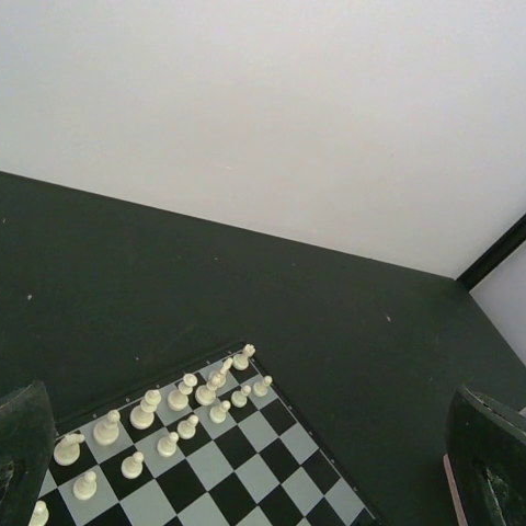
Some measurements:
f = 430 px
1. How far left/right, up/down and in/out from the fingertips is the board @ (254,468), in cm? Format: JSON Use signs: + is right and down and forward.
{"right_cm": 0.3, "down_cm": 25.0, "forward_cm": 19.0}
